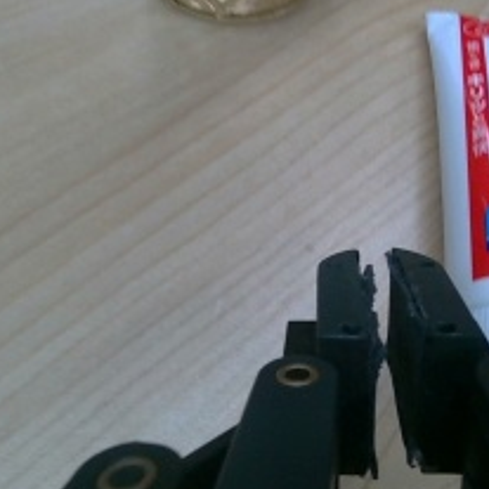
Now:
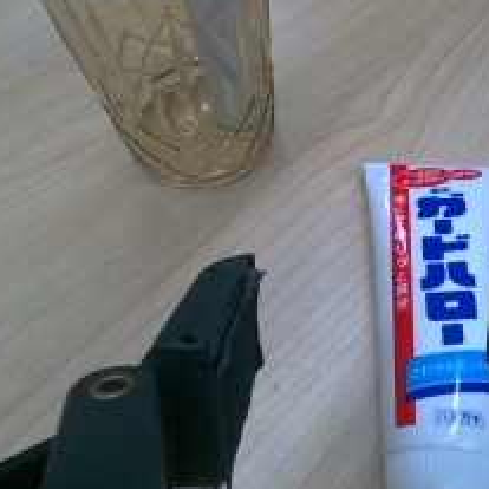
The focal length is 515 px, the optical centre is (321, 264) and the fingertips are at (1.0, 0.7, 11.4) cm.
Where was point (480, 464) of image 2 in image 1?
out of view
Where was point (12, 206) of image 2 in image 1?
out of view
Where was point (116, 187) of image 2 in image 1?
[128, 14]
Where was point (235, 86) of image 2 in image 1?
out of view
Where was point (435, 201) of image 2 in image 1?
out of view
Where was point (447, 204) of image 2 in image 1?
out of view
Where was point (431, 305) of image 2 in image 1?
out of view
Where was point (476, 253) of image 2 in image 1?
out of view
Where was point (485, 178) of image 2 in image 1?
out of view
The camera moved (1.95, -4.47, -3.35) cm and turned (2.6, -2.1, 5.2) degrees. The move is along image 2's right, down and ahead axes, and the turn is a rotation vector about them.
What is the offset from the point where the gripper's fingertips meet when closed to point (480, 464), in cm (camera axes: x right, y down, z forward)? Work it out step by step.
Match in image 1: out of view, so can't triangulate
Depth ≈ 14.8 cm
Right of the camera = (x − centre x) × depth / focal length = (480 − 321) × 14.8 / 515 = 4.6 cm
Down from the camera = (y − centre y) × depth / focal length = (464 − 264) × 14.8 / 515 = 5.7 cm
Offset = (right, down, depth) − fingertips = (4.6, 5.7, 14.8) − (1.0, 0.7, 11.4) = (3.6, 5.0, 3.4) cm
Would the fingertips close on that exact spot? no
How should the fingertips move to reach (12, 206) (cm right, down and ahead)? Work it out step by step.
Match in image 1: out of view, so can't triangulate
Depth ≈ 23.2 cm
Right of the camera ≈ -14.1 cm
Down from the camera ≈ -2.7 cm
Offset = (right, down, depth) − fingertips = (-14.1, -2.7, 23.2) − (1.0, 0.7, 11.4) = (-15.1, -3.4, 11.8) cm
Would the fingertips close on that exact spot? no
